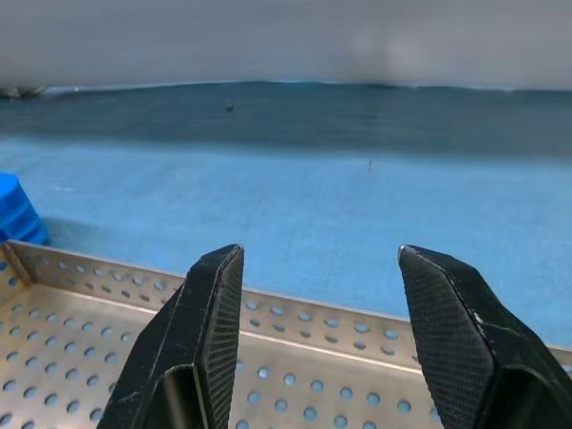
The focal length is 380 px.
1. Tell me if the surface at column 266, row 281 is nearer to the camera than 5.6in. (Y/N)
N
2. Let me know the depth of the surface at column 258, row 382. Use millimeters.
192mm
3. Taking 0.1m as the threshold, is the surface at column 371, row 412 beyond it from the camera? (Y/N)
Y
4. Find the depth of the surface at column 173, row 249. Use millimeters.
282mm
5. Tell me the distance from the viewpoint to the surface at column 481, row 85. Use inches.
20.2in
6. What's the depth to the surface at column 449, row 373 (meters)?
0.074m
